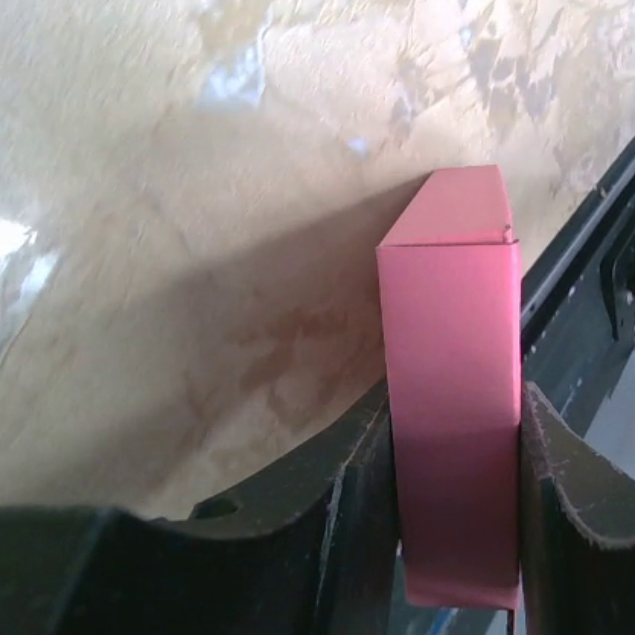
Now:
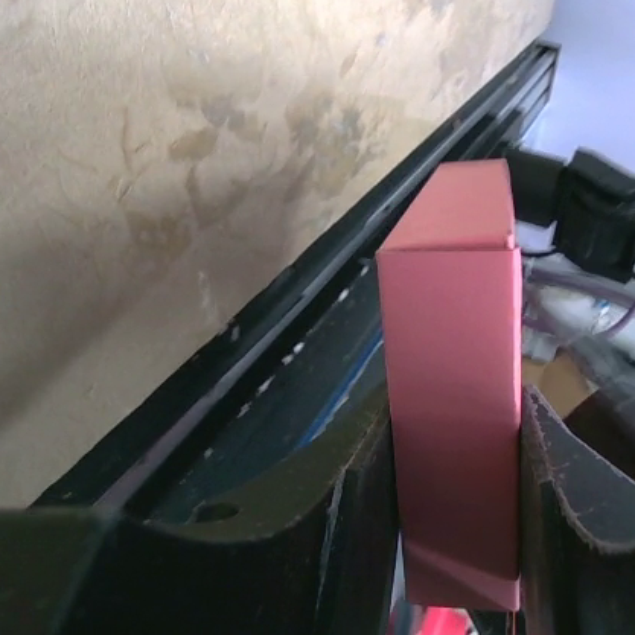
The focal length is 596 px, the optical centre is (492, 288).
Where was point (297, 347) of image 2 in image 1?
hidden
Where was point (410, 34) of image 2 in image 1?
[508, 150]
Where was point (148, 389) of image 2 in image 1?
hidden
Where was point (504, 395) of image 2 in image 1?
moved
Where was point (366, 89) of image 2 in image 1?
hidden
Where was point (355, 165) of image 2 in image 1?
hidden
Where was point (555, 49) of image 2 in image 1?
out of view
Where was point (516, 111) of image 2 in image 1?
out of view
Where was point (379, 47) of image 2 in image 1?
hidden
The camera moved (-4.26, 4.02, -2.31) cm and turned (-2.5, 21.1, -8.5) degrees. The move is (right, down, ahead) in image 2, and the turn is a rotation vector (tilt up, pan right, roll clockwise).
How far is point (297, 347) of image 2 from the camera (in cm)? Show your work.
Same point in image 1: hidden, so can't triangulate
Depth ~ 25.8 cm
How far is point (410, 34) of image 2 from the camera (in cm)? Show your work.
Same point in image 1: (508, 150)
Lens distortion: small
With the camera's turn undone = (508, 150) rotated by (2.5, -21.1, 8.5) degrees = (304, 101)
Disparity in x = 304 - 410 = -106 px
Pixels from centre = 304 - 492 = -188 px
Depth = (focal length * move right - pixels from centre * move ahead) / disparity = (596 * (-4.26) - (-188) * (-2.31)) / (-106) = (-2538.96 - 434.28) / (-106) = -2973.24 / (-106) = 28.0 cm
